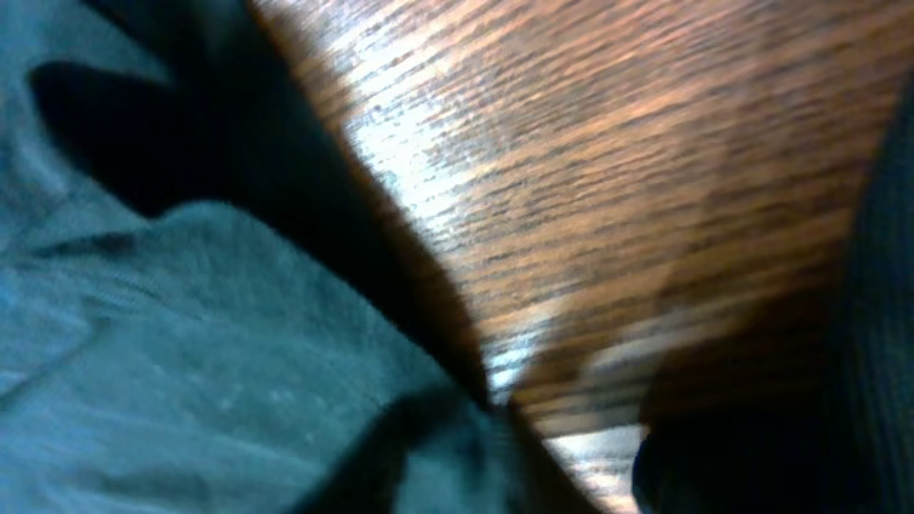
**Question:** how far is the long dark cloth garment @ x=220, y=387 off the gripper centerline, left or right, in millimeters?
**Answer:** Left: 54 mm

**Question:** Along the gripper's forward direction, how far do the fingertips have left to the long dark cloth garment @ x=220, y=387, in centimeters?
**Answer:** Roughly 1.2 cm

